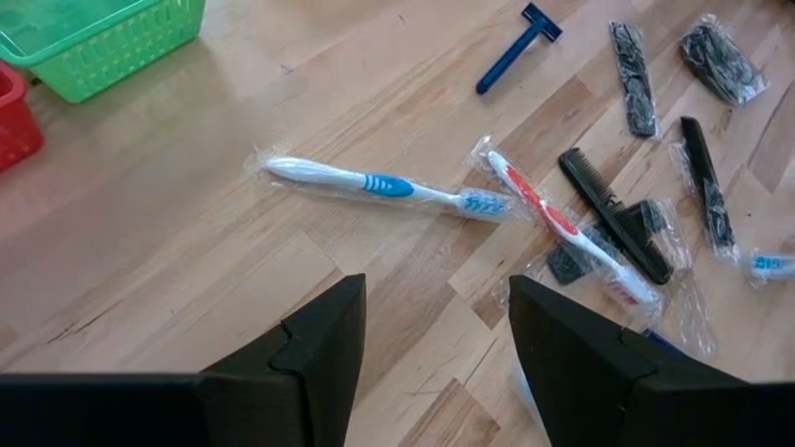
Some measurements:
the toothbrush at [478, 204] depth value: 11 in.
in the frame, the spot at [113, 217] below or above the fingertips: Above.
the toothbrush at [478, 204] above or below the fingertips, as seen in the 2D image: Above.
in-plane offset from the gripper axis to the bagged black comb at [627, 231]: Right by 7 in and down by 2 in.
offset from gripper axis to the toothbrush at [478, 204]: Right by 2 in and down by 1 in.
